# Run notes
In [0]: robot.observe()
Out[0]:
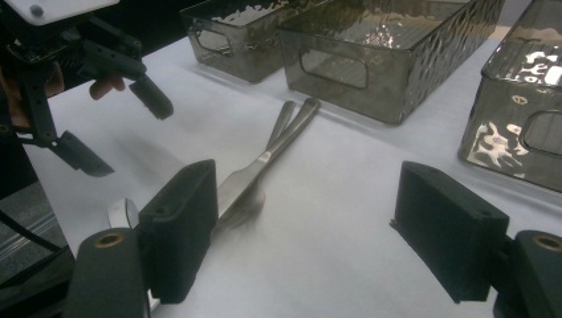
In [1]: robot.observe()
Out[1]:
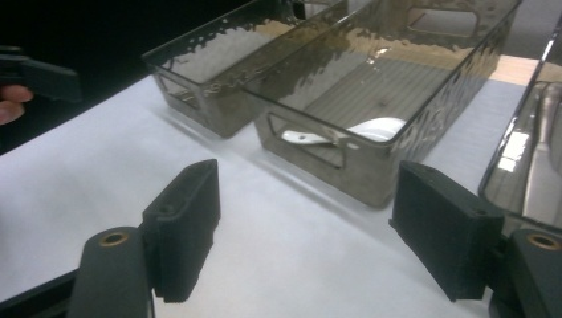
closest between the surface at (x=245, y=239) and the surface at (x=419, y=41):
surface at (x=245, y=239)
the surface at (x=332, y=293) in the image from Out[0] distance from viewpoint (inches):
7.0
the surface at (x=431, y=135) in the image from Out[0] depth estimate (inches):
10.4
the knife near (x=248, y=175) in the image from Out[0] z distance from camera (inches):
9.6
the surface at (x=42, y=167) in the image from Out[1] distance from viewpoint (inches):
14.8
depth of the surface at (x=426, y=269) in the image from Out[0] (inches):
7.1
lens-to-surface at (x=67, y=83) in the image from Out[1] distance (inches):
8.8
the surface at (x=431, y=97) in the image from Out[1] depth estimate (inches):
8.1
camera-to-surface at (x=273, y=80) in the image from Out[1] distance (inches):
11.6
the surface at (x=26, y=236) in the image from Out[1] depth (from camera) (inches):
11.6
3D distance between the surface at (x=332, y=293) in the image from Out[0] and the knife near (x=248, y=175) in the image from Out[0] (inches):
4.4
